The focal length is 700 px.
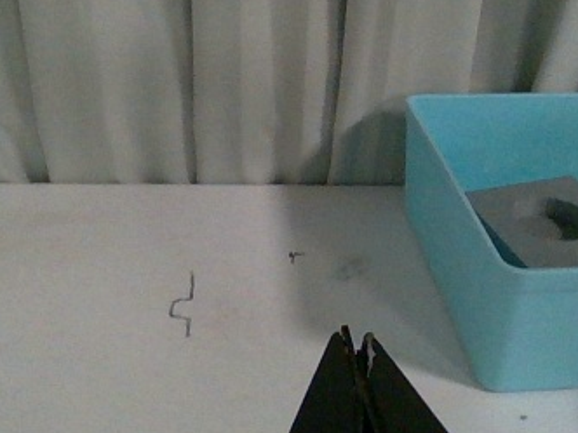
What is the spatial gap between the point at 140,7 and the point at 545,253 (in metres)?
0.343

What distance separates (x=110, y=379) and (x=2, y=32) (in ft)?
0.962

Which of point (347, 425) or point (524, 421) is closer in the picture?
point (347, 425)

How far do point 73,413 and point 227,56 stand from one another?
0.291m

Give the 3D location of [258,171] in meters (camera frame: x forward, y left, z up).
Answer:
(0.632, 0.028, 0.041)

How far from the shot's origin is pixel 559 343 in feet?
1.373

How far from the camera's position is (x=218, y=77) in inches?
22.15

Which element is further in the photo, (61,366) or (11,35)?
(11,35)

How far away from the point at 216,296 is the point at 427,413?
17.17 inches

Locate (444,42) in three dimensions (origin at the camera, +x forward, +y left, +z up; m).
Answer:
(0.556, -0.125, 0.140)

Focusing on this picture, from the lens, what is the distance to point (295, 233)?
57.9 cm

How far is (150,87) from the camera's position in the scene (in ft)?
1.876

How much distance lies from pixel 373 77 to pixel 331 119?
5.5 cm

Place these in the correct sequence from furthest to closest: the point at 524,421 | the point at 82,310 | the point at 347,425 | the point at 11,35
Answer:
the point at 11,35 → the point at 82,310 → the point at 524,421 → the point at 347,425

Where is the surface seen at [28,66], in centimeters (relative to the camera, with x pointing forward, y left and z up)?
(55.4, 21.1, 12.1)

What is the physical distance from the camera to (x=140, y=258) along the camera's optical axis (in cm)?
54.6

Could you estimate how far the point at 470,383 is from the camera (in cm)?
44.9

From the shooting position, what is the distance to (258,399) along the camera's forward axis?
0.433 metres

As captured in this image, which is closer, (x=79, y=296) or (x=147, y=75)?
(x=79, y=296)

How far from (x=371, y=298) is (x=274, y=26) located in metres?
0.223

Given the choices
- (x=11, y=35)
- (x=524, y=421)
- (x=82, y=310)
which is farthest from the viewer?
(x=11, y=35)

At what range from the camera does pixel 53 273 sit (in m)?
0.526

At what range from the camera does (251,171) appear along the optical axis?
2.072 feet
